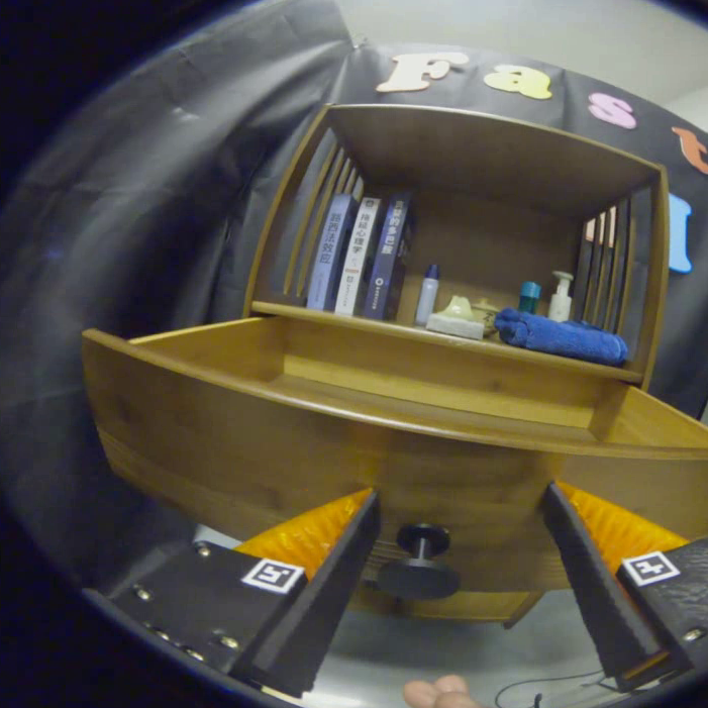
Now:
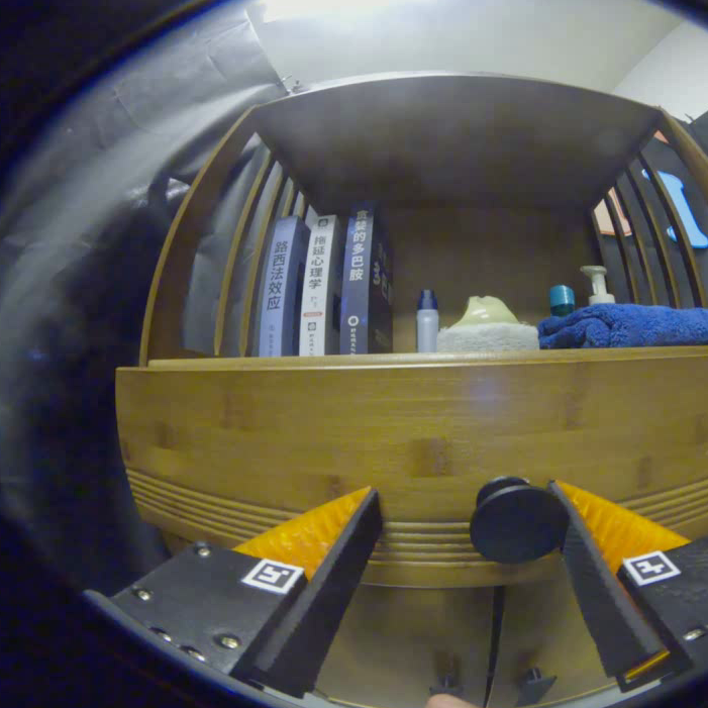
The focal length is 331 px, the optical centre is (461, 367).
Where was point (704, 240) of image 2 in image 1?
[686, 265]
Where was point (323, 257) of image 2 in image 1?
[366, 230]
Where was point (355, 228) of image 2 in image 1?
[392, 214]
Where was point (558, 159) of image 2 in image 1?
[565, 184]
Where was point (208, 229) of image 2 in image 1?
[266, 174]
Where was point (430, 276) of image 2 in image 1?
[440, 251]
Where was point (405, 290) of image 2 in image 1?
[419, 259]
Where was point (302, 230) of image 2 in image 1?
[353, 206]
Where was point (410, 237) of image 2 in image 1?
[433, 215]
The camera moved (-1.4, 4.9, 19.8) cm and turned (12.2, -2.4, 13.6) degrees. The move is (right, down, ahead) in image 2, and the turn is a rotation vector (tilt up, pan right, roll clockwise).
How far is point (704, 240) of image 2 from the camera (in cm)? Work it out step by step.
Same point in image 1: (686, 265)
Lens distortion: too large to triangulate
Depth by eye ~ 66.9 cm
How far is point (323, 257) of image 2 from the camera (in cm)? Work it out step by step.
Same point in image 1: (366, 230)
Lens distortion: too large to triangulate
Depth by eye ~ 38.3 cm
